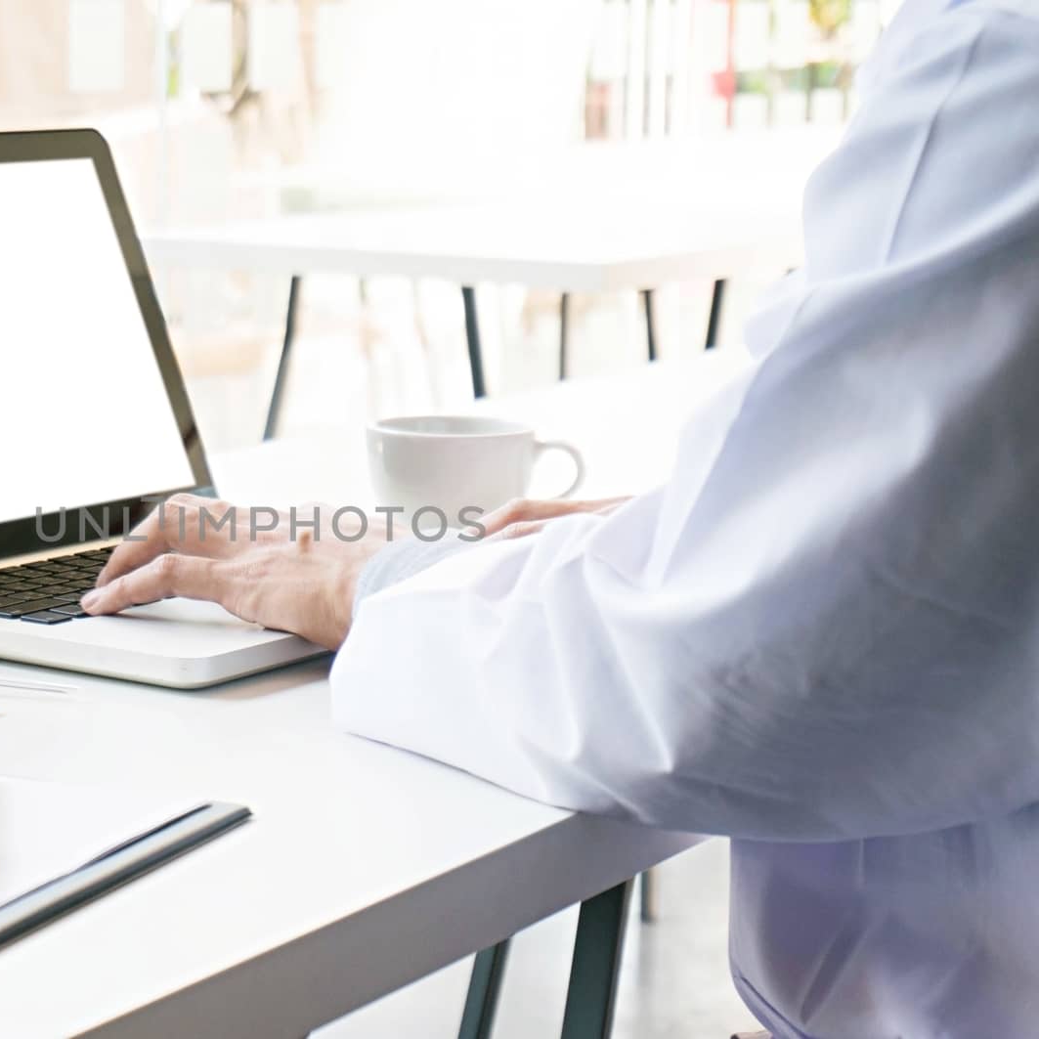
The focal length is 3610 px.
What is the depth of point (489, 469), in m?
1.54
